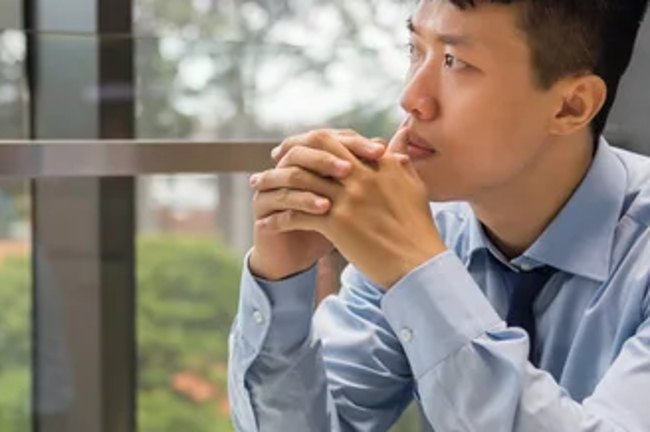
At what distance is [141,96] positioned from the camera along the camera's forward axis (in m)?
2.79

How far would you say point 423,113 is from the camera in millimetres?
1385

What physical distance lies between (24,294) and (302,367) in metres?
1.64

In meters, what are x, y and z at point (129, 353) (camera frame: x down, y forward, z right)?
(0.31, 2.99, -0.44)

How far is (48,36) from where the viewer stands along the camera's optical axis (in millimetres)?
2647

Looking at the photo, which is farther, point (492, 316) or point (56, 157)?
point (56, 157)

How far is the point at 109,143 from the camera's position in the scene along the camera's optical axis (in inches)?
76.5

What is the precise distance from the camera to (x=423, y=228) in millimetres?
1264

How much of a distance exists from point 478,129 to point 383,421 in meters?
0.36

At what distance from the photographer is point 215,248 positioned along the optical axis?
3081mm

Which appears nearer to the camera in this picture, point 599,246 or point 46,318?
point 599,246

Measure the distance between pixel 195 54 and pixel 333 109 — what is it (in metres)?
0.57

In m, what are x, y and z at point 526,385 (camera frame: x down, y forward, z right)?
(0.14, 1.16, 0.17)

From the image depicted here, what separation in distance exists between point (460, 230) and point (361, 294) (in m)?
0.14

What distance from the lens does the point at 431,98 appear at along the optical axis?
54.6 inches

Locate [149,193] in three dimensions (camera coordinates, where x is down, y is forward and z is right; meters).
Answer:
(-0.05, 3.01, -0.39)

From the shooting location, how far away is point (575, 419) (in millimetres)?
1151

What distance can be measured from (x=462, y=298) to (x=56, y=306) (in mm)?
1888

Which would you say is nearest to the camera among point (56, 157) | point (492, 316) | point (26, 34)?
point (492, 316)

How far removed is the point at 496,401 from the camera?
1.15 meters

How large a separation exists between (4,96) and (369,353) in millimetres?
1496

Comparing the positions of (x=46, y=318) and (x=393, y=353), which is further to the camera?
(x=46, y=318)

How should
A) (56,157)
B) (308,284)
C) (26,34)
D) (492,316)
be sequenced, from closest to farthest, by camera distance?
1. (492,316)
2. (308,284)
3. (56,157)
4. (26,34)
